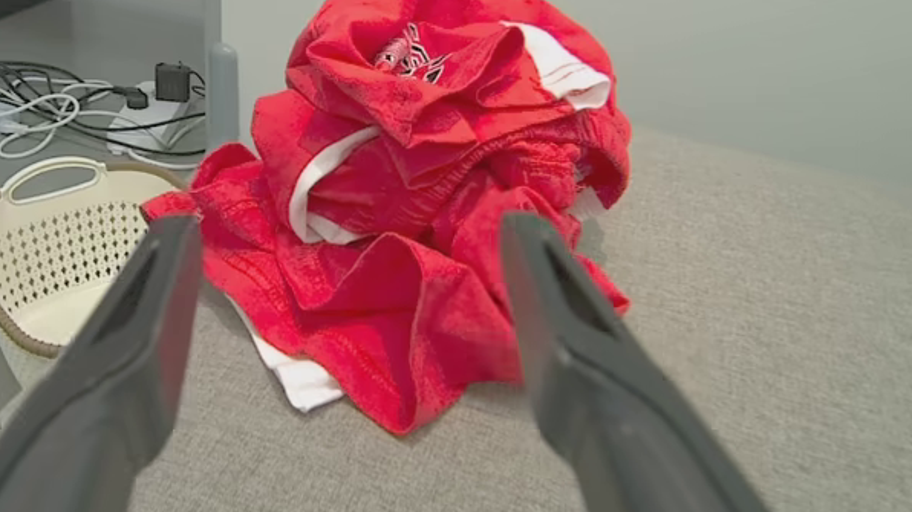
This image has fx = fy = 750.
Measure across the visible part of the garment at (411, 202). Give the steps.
True size ≈ 19.4 cm
Edge pixels: (282, 352), (571, 20)
Size in the image = √((571 − 282)² + (352 − 20)²) = 440 px
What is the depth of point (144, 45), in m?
1.679
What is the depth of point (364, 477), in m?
0.251
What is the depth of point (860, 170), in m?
0.735
